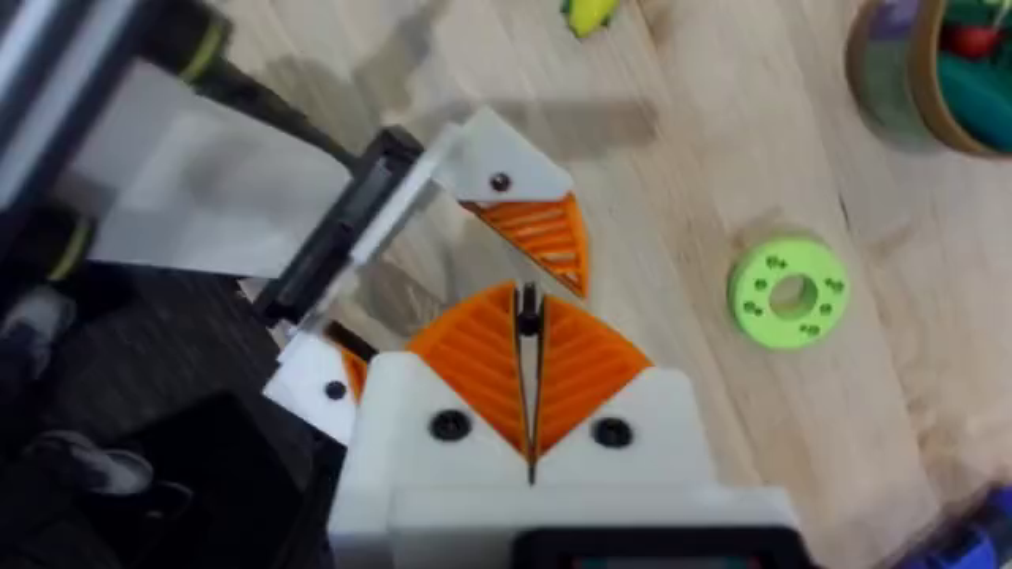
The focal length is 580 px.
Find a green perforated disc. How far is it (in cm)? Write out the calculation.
Location: (788, 285)
Endpoints: (729, 293), (848, 293)
Size in the image = 848 − 729 = 119 px
Real size ≈ 9.2 cm
Depth = focal length × real size / size in the image = 580 × 9.2 / 119 = 44.8 cm
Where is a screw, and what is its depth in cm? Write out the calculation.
Location: (451, 424)
Endpoints: (429, 425), (470, 425)
Size in the image = 470 − 429 = 41 px
Real size ≈ 1.0 cm
Depth = focal length × real size / size in the image = 580 × 1.0 / 41 = 14.1 cm
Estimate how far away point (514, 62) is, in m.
0.415
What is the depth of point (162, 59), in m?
0.135
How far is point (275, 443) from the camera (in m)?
1.443
